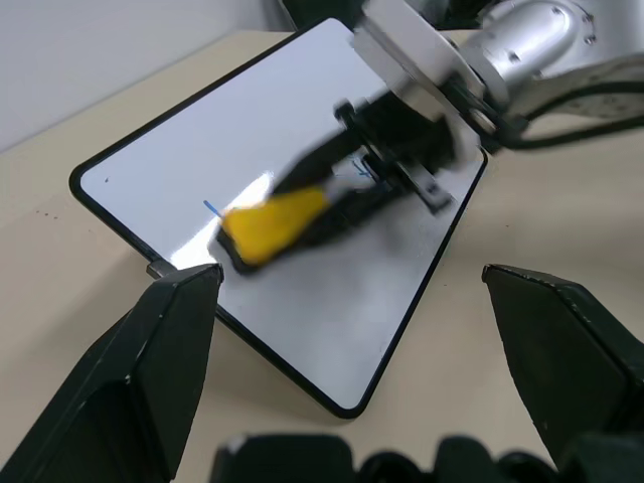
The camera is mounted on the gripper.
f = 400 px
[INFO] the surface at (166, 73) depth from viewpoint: 64.6 centimetres
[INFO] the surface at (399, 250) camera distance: 26.7 centimetres
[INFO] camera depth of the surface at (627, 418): 6.0 centimetres
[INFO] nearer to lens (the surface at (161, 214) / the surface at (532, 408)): the surface at (532, 408)
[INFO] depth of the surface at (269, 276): 21.5 centimetres
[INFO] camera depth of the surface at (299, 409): 22.5 centimetres
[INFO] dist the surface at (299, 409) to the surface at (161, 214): 13.0 centimetres
